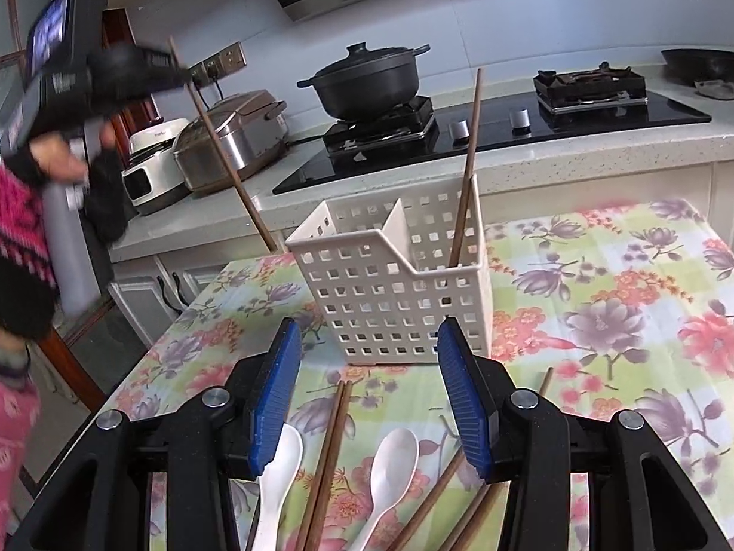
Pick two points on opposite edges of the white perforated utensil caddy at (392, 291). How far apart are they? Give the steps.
True span ≈ 16.2 cm
Opposite edges: (378, 191), (402, 363)
Span in the image = √((402 - 378)² + (363 - 191)²) = 174 px
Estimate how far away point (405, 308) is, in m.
0.29
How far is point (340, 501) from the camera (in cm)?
22.4
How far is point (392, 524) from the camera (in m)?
0.20
